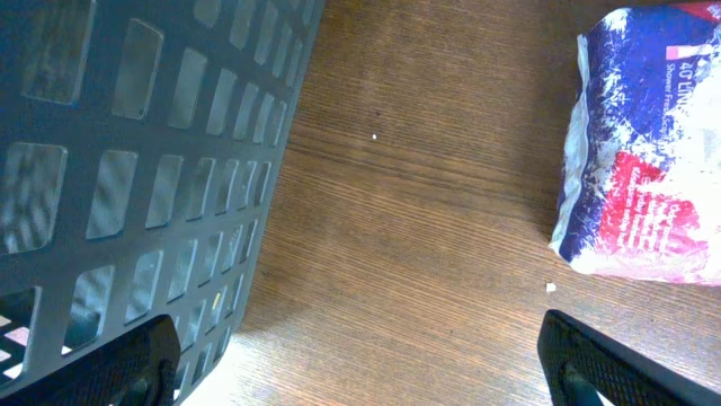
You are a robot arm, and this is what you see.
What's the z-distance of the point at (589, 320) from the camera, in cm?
23.4 cm, roughly.

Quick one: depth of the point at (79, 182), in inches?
Its depth is about 3.8 in.

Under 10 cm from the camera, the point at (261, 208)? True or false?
False

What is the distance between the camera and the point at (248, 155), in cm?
Approximately 19.8 cm.

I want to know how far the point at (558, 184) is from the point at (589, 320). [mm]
Approximately 90 mm.

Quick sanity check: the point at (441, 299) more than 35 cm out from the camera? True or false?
False

